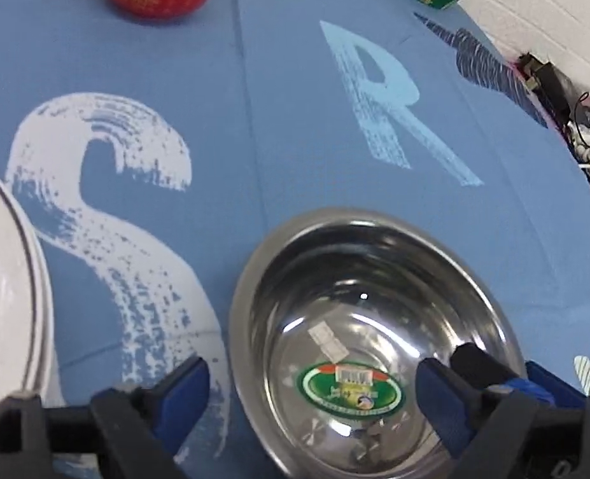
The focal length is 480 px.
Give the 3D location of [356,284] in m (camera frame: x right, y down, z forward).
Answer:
(0.028, 0.021, 0.217)

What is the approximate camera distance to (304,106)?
33.7 centimetres

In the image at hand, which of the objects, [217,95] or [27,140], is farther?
[217,95]

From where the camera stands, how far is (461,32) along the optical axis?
2.137 ft

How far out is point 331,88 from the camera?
0.37m

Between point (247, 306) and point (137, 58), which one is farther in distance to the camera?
point (137, 58)

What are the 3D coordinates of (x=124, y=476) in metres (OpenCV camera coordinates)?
(-0.028, 0.038, 0.066)

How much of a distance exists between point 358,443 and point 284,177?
0.16 m

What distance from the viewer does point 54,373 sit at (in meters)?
0.16

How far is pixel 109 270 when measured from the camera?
0.20 m

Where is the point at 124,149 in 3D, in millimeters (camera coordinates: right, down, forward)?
(-93, -49, 245)

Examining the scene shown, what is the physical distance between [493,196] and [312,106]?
6.72 inches

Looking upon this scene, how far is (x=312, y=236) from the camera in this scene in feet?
0.63

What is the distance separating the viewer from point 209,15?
0.37 metres

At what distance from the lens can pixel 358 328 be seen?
0.21 m

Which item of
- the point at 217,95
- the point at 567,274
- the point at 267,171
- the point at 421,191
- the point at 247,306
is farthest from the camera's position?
the point at 567,274

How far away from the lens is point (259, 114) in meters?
0.31

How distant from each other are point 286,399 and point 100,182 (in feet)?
0.46

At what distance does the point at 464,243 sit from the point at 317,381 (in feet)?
0.57

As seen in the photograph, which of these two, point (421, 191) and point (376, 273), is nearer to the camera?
point (376, 273)

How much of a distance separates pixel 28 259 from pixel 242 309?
0.08 metres

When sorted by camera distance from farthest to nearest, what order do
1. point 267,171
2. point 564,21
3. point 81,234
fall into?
point 564,21 > point 267,171 > point 81,234

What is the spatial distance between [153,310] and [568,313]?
1.004 feet
